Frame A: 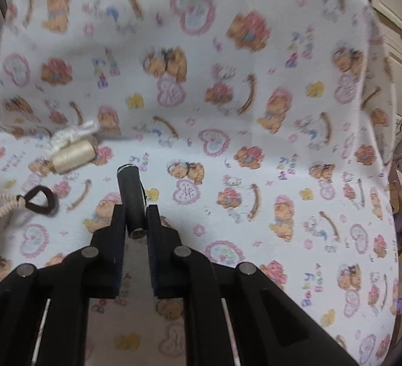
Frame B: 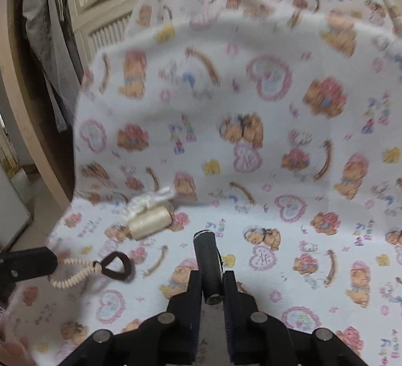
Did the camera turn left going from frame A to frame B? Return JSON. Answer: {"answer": "yes"}
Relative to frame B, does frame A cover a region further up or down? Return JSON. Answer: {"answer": "down"}
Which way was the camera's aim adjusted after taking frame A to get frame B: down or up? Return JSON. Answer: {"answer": "up"}
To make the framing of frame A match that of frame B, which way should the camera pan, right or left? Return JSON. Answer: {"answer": "left"}
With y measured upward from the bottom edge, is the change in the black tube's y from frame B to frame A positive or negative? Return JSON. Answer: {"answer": "positive"}
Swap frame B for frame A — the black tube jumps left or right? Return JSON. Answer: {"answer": "left"}
